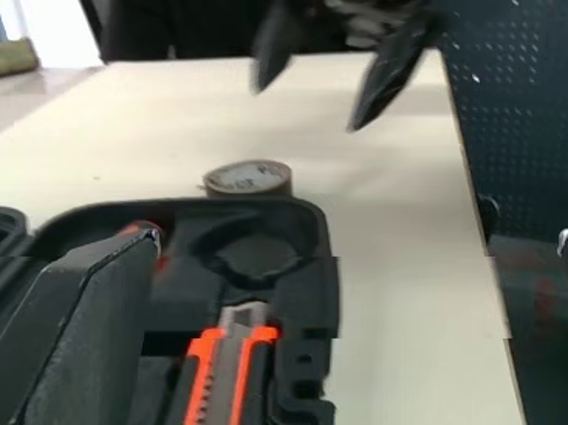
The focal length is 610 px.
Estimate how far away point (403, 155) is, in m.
0.40
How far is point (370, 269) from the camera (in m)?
0.29
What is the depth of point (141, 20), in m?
0.93
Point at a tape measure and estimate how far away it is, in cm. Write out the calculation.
Pixel: (257, 178)
Edge pixels: (203, 179), (291, 177)
Size in pixels = sqrt((291 - 203)^2 + (179 - 177)^2) = 88 px
Actual size ≈ 5.2 cm
Depth = focal length * actual size / size in pixels = 610 * 5.2 / 88 = 36.0 cm
